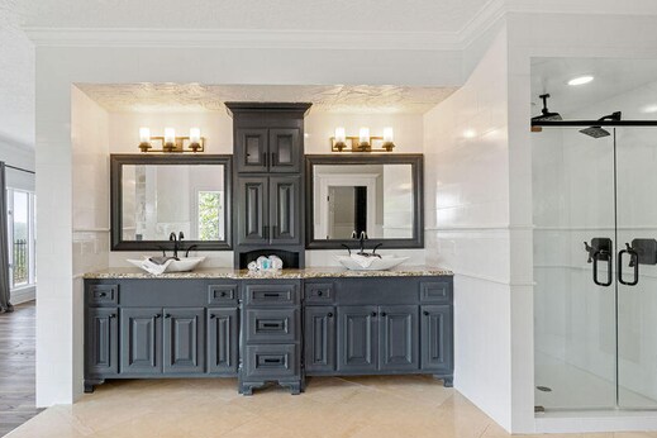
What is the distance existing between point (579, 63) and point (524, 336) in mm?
1899

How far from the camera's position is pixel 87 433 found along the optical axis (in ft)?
8.13

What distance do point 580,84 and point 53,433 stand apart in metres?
4.50

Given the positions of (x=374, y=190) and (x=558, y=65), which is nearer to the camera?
(x=558, y=65)

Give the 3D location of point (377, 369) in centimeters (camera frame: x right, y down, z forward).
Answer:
(39, 121, 332)

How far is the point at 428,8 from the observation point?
113 inches

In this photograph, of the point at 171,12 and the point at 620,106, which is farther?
the point at 620,106

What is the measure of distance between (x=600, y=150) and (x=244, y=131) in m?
2.78

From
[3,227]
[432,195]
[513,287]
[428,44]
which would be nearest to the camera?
[513,287]

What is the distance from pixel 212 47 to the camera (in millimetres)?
3092

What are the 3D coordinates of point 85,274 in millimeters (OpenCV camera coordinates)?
(-1913, 433, 3095)

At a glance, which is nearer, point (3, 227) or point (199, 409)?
point (199, 409)

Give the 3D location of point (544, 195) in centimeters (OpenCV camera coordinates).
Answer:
(163, -17, 322)

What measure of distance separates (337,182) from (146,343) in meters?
2.18

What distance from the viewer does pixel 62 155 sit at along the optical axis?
9.69 ft

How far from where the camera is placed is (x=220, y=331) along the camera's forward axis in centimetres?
318

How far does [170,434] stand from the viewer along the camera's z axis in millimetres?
2494

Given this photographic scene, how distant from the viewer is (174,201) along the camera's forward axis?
12.5 ft

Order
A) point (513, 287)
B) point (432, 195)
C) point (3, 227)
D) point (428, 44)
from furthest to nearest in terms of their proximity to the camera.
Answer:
1. point (3, 227)
2. point (432, 195)
3. point (428, 44)
4. point (513, 287)

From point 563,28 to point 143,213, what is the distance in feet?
11.8

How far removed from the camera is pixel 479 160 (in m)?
3.08

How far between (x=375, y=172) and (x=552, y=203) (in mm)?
1497

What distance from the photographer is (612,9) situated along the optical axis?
2.84 metres
